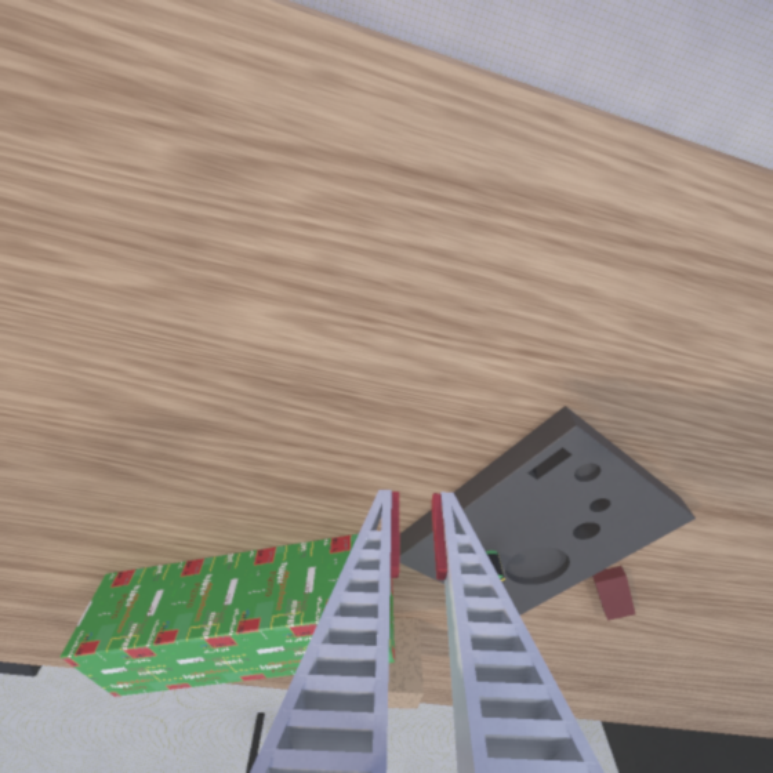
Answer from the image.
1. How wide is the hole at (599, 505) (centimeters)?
approximately 1.3 cm
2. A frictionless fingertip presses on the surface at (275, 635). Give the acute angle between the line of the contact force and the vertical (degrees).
approximately 1°
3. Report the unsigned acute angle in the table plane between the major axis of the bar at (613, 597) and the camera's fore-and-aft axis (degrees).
approximately 23°
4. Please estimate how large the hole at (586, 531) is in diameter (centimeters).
approximately 1.8 cm
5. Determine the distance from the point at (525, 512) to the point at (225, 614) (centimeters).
approximately 20.7 cm
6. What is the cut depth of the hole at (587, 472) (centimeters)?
approximately 0.5 cm
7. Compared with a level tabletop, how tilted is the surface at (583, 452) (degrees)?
approximately 0°
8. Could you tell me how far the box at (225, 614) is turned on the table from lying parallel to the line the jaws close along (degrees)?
approximately 15°
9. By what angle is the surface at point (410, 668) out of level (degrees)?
approximately 90°
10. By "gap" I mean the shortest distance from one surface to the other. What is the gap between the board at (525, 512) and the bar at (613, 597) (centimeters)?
approximately 2.6 cm
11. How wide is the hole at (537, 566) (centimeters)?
approximately 4.6 cm
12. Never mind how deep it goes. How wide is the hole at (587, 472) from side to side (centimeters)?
approximately 1.6 cm
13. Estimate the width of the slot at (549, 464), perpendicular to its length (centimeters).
approximately 0.9 cm
